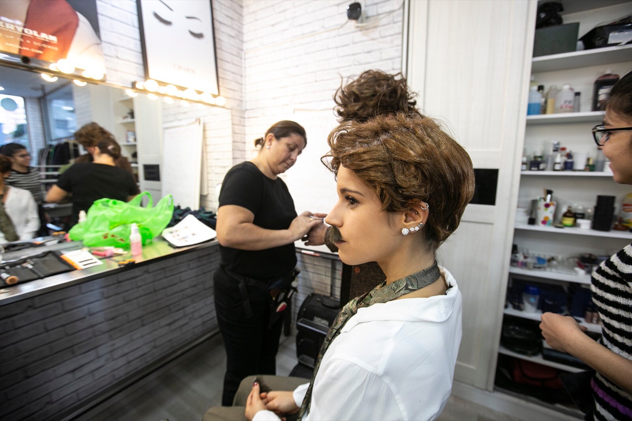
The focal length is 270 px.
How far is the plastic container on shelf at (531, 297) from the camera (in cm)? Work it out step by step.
Edges: (531, 285), (529, 312)
True size ≈ 19.4 cm
Size in pixels = √((531 - 529)² + (312 - 285)²) = 27 px
Distance = focal length · true size / size in pixels = 270 · 19.4 / 27 = 194.0 cm
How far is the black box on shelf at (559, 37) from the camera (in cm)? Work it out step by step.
Edges: (534, 42), (577, 36)
True size ≈ 27.1 cm
Size in pixels = √((577 - 534)² + (42 - 36)²) = 43 px
Distance = focal length · true size / size in pixels = 270 · 27.1 / 43 = 170.2 cm
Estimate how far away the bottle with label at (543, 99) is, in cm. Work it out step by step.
Edges: (540, 84), (543, 114)
True size ≈ 20.9 cm
Size in pixels = √((543 - 540)² + (114 - 84)²) = 30 px
Distance = focal length · true size / size in pixels = 270 · 20.9 / 30 = 188.1 cm
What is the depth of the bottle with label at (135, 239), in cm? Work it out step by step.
Edges: (134, 222), (137, 256)
True size ≈ 22.1 cm
Size in pixels = √((137 - 134)² + (256 - 222)²) = 34 px
Distance = focal length · true size / size in pixels = 270 · 22.1 / 34 = 175.5 cm
